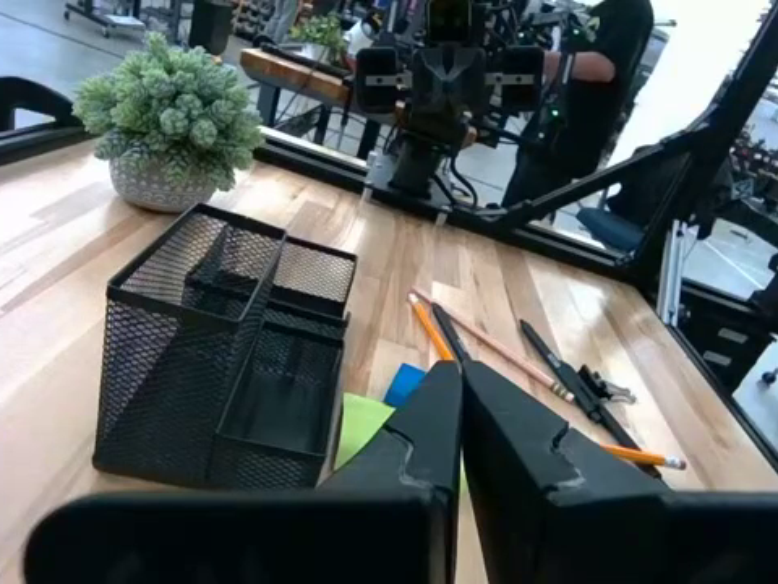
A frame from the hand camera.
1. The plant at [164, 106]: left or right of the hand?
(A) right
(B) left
B
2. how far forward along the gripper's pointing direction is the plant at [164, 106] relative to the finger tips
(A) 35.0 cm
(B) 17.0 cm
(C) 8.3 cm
A
